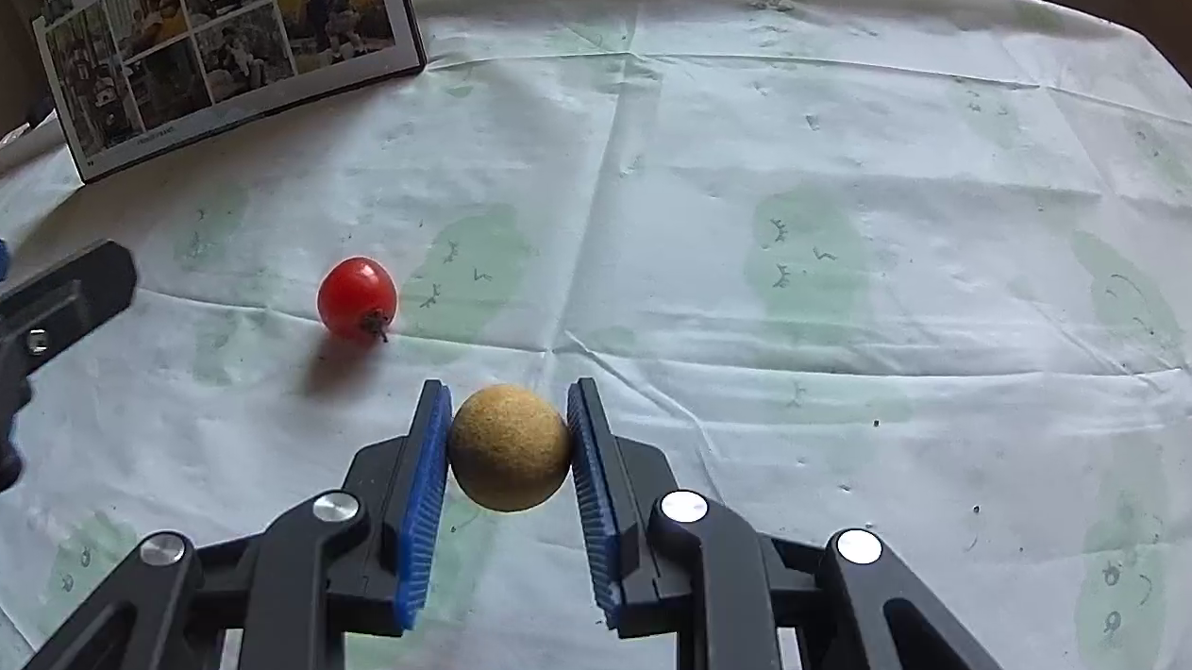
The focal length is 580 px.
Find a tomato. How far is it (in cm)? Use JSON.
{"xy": [355, 297], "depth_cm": 19.1}
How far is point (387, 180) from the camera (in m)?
0.27
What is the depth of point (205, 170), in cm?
32.5
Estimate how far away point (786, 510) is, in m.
0.13
